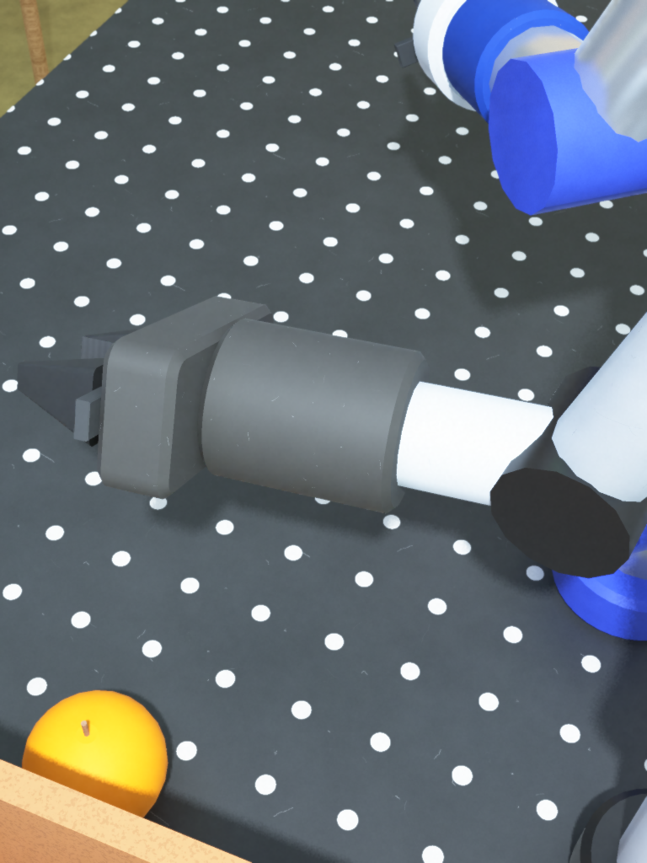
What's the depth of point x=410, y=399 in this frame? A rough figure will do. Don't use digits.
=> Four hundred twenty-four millimetres
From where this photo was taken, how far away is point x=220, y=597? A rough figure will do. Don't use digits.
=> Six hundred one millimetres
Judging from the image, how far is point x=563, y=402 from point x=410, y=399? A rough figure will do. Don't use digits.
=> Fifty-seven millimetres
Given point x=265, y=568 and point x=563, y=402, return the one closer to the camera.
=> Point x=563, y=402
